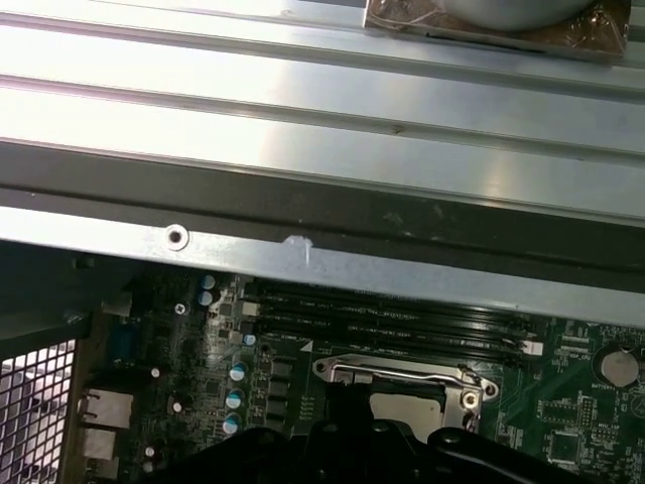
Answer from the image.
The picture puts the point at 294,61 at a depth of 25.1 cm.
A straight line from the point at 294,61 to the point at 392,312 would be 16.6 cm long.
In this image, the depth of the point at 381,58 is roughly 25.1 cm.
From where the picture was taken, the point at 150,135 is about 24.9 cm away.
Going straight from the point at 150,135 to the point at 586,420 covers 30.4 cm.
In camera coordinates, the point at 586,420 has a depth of 21.8 cm.
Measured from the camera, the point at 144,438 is 22.1 cm away.
